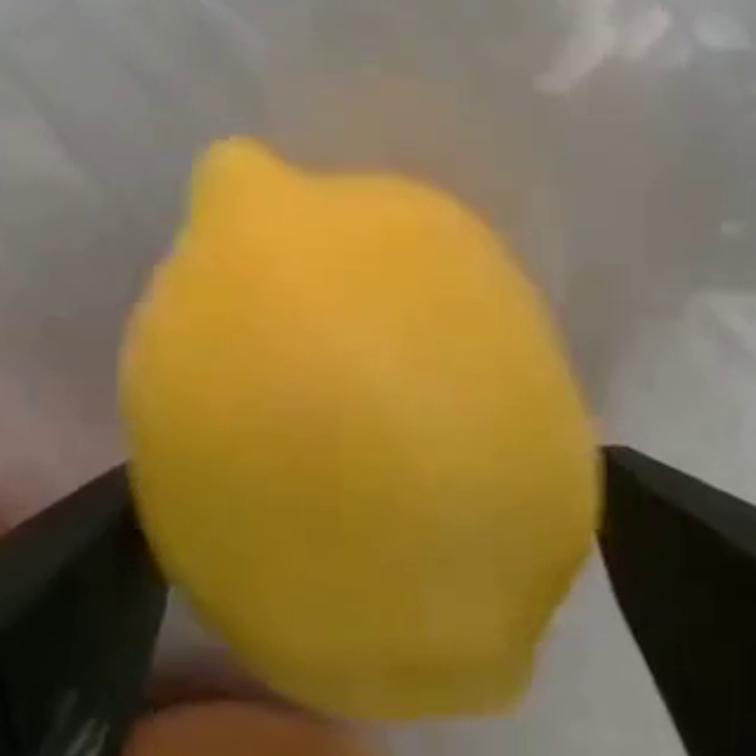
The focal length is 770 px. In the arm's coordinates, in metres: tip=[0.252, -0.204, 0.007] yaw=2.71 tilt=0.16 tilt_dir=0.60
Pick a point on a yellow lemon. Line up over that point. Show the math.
Yellow lemon: at (362, 435)
Where the gripper would land: (386, 482)
Offset right in the image ≈ -0.004 m
Offset up in the image ≈ 0.019 m
Image right, in the arm's axes = (cos(yaw), sin(yaw)) = (cos(2.71), sin(2.71)) = (-0.908, 0.418)
Image up, in the arm's axes = (-sin(yaw), cos(yaw)) = (-0.418, -0.908)
Move = offset right * image right + offset up * image up = -0.004 * (-0.908, 0.418) + 0.019 * (-0.418, -0.908) = (-0.004, -0.019) m
Goal = tip + move = (0.252, -0.204) + (-0.004, -0.019) = (0.248, -0.223) m
Length of the move = sqrt((-0.004)^2 + (-0.019)^2) = 0.019 m
Lined up before moving (within 0.02 m)? 0.019 < 0.02, so yes
